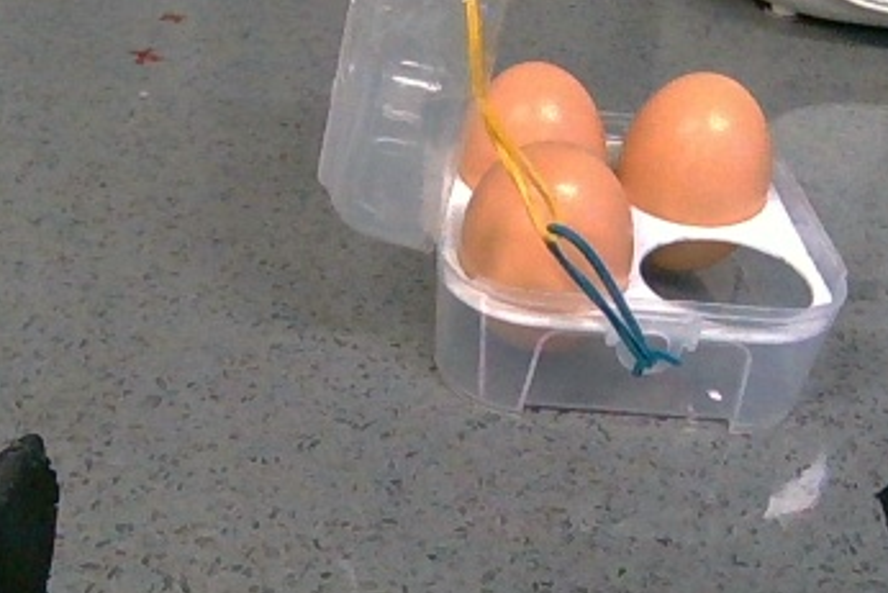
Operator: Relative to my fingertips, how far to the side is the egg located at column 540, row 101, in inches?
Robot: Right: 1.3 inches
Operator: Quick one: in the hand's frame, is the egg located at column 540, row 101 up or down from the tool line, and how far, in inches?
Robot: Down: 1.2 inches
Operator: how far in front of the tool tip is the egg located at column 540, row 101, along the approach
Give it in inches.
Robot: ~7.0 inches
